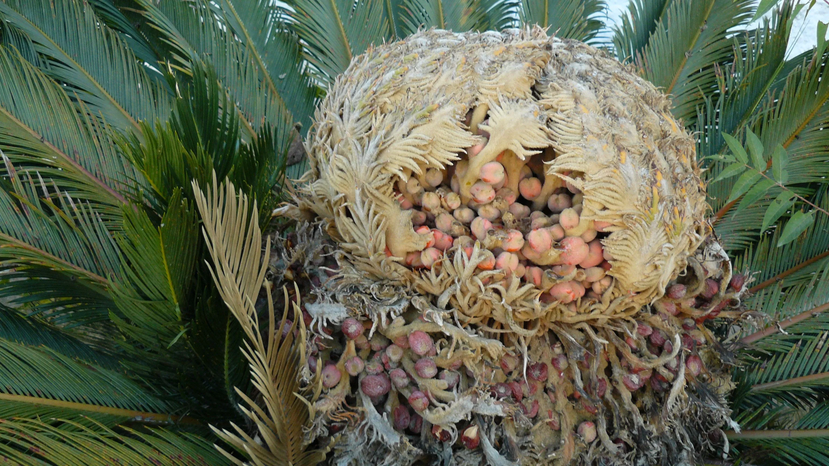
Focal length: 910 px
(1) The length of the cluster of seeds @ (x=509, y=220) is what? Answer in m.
Solution: 0.220 m.
